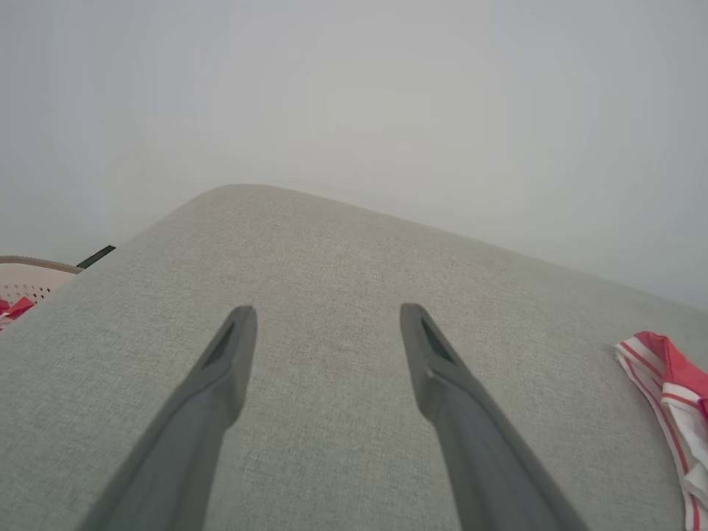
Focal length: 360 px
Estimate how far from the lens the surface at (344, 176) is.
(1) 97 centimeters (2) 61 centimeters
(2)
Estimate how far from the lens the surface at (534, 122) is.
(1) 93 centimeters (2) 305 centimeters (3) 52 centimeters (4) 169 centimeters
(3)
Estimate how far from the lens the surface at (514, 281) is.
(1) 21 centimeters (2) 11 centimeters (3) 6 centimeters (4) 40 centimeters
(4)
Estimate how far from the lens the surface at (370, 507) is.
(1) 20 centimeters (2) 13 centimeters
(1)
